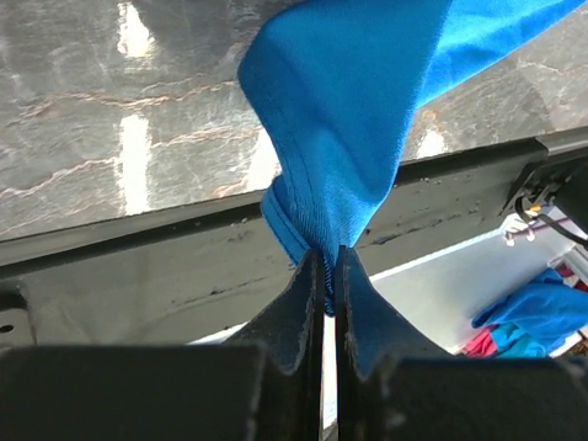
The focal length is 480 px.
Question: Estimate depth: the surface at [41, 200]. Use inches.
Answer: Roughly 8.1 in.

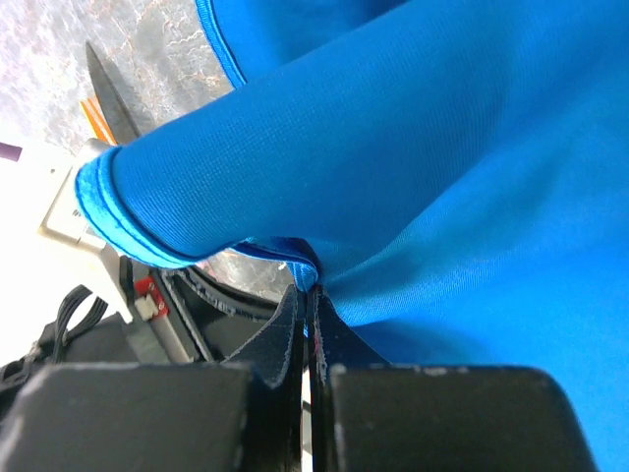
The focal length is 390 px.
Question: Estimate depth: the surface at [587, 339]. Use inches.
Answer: Roughly 5.8 in.

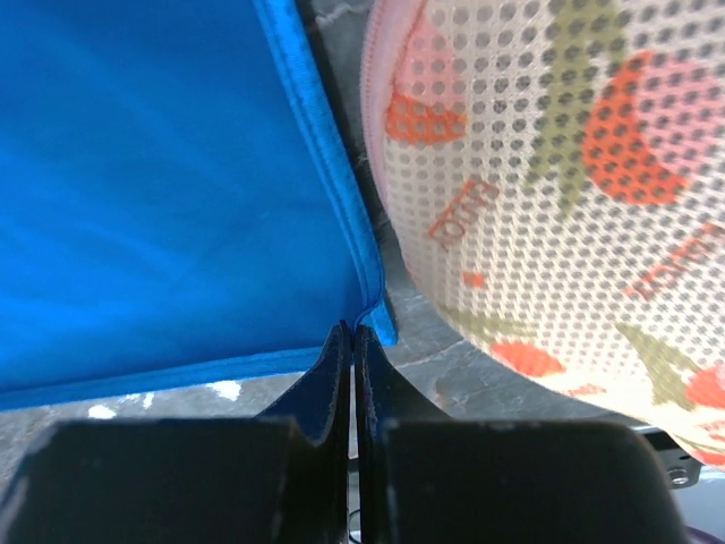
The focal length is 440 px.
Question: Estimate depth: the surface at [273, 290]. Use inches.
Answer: Roughly 6.4 in.

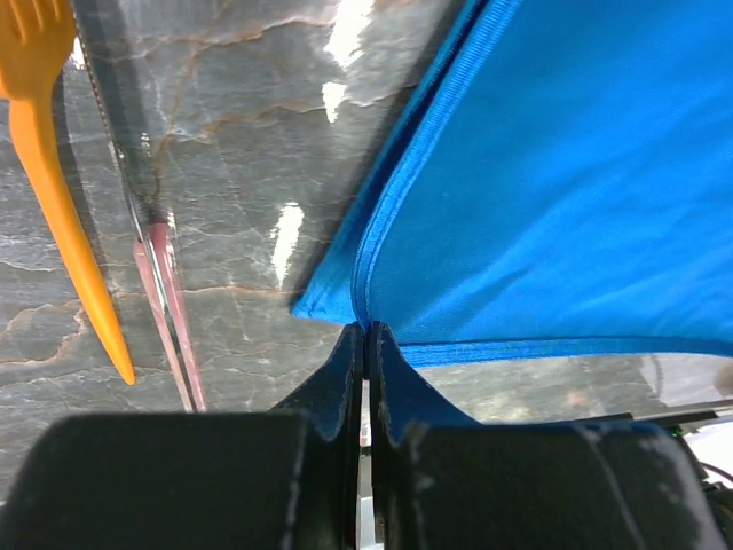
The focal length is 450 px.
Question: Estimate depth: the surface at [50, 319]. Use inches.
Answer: Roughly 5.8 in.

